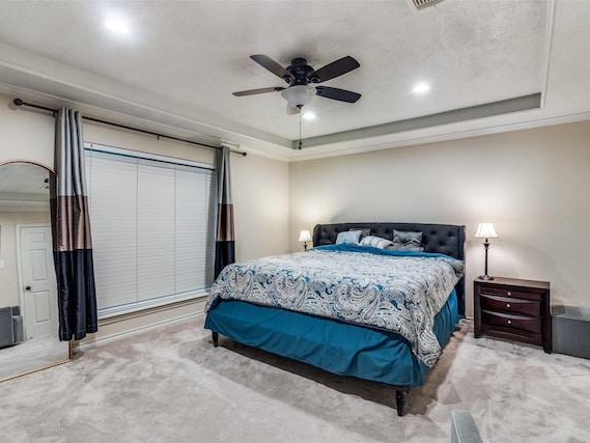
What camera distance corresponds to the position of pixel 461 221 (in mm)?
4161

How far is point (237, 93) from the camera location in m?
2.57

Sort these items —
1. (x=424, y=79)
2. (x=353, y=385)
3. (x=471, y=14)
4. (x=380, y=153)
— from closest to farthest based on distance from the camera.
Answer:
(x=471, y=14) → (x=353, y=385) → (x=424, y=79) → (x=380, y=153)

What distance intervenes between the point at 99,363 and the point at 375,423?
2.44 meters

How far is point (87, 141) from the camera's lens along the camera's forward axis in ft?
10.6

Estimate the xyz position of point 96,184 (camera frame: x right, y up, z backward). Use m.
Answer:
(-2.09, 0.39, -3.31)

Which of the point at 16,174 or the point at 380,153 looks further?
the point at 380,153

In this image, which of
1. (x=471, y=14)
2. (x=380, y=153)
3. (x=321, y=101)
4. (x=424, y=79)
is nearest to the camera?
(x=471, y=14)

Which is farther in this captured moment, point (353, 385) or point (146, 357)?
point (146, 357)

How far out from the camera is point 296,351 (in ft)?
8.37

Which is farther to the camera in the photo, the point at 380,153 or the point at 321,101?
the point at 380,153

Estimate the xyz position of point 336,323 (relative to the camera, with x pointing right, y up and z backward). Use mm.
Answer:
(316, -780, -2449)

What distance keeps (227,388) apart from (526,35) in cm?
333

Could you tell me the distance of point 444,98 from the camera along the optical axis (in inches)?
134

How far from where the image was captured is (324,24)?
212cm

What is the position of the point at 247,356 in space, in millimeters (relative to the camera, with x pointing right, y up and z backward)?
(-453, -1275, -3000)

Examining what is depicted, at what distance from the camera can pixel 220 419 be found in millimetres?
2058

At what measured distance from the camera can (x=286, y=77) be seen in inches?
96.8

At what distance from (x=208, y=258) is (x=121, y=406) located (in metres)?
2.37

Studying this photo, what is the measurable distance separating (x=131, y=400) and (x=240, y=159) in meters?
3.43

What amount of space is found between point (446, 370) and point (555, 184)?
249 cm

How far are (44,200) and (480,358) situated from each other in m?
4.28

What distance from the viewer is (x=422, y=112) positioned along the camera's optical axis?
3.86 m
